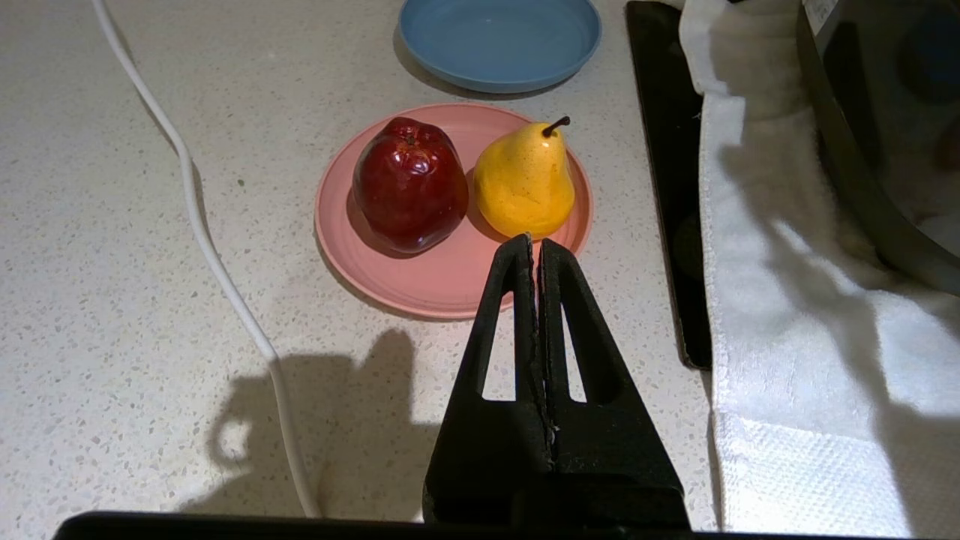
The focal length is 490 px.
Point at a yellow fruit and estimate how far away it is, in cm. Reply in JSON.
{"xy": [521, 173], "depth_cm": 30.6}
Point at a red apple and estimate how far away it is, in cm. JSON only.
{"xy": [408, 173], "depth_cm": 28.5}
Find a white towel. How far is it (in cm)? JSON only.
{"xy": [838, 336], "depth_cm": 32.0}
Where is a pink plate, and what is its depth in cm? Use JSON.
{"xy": [428, 283], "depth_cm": 33.5}
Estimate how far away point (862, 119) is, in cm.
32.5
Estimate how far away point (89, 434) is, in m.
0.279
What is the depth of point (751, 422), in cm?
29.3
